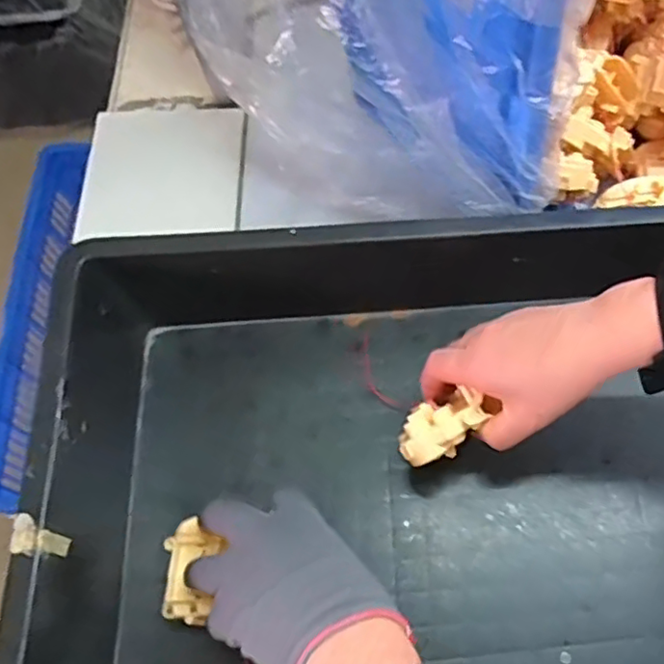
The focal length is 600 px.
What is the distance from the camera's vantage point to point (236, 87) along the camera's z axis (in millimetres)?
547

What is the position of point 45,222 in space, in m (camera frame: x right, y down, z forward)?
(-0.464, -0.167, 1.208)

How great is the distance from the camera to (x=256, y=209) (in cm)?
62.5

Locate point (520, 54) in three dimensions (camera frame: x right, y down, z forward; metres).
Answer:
(0.115, -0.161, 0.369)

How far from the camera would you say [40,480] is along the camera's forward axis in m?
0.40

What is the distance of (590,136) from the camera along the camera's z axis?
0.48 m

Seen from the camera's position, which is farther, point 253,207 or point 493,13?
point 253,207

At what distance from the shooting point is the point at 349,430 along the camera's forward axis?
47.3 centimetres

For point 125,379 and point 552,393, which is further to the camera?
point 125,379

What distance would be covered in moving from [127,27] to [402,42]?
0.47m

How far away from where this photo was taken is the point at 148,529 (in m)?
0.46

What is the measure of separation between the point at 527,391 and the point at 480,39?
0.22 metres

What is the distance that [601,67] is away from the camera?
48.7 cm

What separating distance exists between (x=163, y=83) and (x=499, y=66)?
43.6 centimetres

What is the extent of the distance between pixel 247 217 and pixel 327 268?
0.14 m

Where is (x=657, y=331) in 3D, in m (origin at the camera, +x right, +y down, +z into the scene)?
(0.178, -0.001, 0.303)

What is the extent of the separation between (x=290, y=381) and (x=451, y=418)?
6.33 inches

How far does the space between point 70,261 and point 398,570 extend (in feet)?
1.01

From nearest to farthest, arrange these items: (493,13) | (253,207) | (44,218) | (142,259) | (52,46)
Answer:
(493,13) < (142,259) < (253,207) < (44,218) < (52,46)

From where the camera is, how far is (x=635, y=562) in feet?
1.25

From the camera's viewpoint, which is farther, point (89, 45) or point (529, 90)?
point (89, 45)

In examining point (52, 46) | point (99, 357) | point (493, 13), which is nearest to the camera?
point (493, 13)

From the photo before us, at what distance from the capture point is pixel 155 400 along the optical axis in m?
0.51
